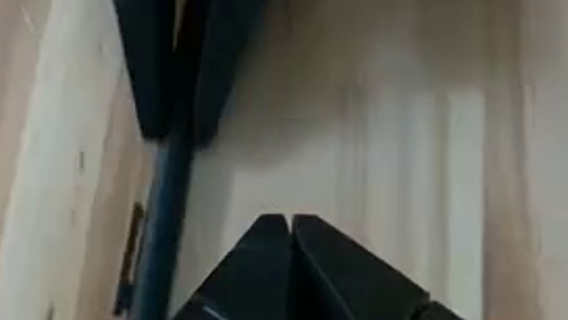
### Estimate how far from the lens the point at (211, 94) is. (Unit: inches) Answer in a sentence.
Relative to the camera, the point at (211, 94) sits at a depth of 7.2 inches.

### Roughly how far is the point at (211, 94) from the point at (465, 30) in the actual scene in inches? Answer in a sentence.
Taking depth into account, the point at (211, 94) and the point at (465, 30) are 3.0 inches apart.

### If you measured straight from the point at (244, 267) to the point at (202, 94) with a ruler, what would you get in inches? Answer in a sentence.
The Euclidean distance from the point at (244, 267) to the point at (202, 94) measures 4.1 inches.

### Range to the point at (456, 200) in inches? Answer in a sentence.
From the look of it, the point at (456, 200) is 7.3 inches from the camera.

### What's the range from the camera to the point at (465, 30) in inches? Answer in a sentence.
In this image, the depth of the point at (465, 30) is roughly 7.8 inches.

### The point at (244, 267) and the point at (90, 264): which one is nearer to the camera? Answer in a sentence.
Depth-wise, of the point at (244, 267) and the point at (90, 264), the nearer is the point at (244, 267).

